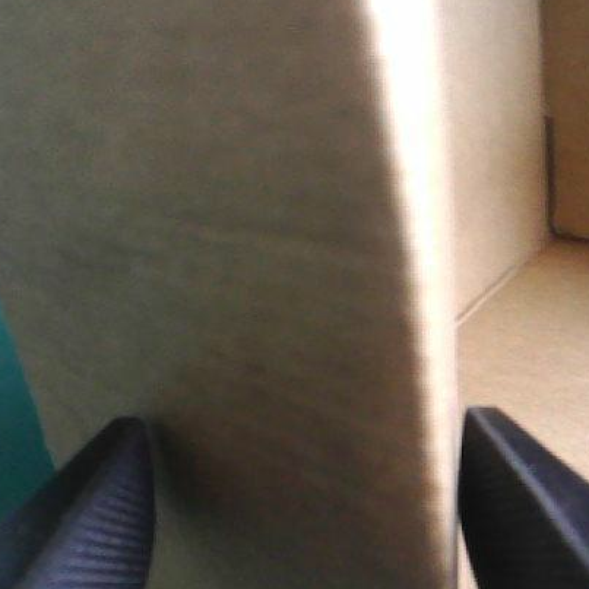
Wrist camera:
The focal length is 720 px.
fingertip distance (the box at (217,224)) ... 4.9 cm.
